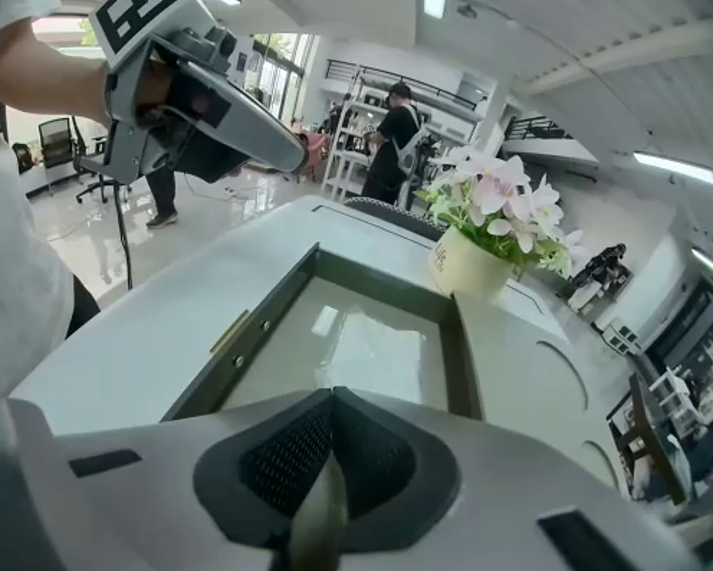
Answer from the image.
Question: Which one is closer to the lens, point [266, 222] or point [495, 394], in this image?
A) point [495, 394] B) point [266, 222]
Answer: A

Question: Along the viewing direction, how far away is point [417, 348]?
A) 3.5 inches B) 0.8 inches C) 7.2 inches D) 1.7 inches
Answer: C

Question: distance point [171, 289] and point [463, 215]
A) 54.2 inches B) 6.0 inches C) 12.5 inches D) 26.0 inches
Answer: C

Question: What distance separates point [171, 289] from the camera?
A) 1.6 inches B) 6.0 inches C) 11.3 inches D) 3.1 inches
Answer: B

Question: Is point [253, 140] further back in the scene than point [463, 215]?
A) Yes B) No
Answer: B

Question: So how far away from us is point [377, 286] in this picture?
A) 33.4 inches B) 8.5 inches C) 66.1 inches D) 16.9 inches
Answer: B

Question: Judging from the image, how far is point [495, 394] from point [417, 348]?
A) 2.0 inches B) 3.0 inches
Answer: B

